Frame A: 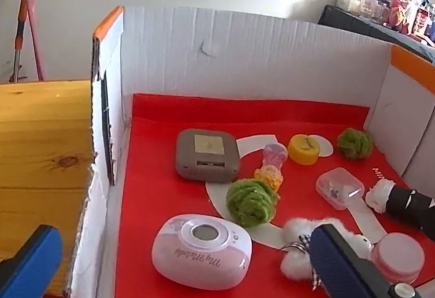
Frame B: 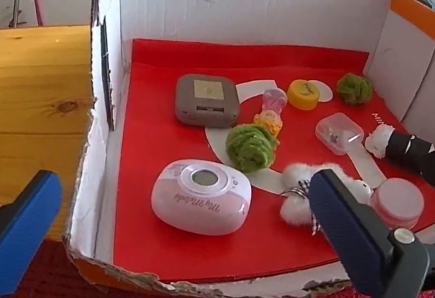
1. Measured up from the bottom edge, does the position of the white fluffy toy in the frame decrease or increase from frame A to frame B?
increase
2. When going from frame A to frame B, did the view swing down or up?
down
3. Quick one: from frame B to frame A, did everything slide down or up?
down
